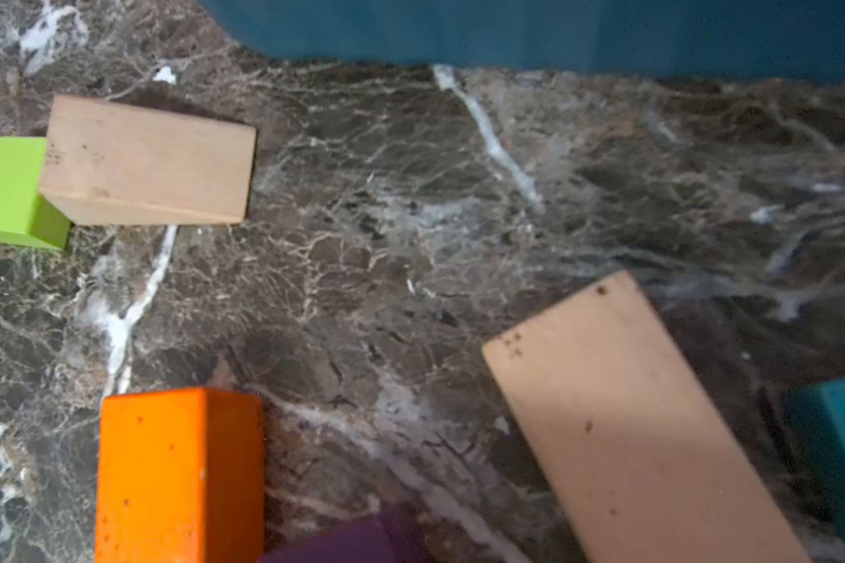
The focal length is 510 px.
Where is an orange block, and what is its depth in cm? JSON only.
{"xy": [178, 482], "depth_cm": 11.2}
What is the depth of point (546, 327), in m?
0.094
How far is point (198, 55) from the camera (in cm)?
16.7
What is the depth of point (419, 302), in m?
0.132
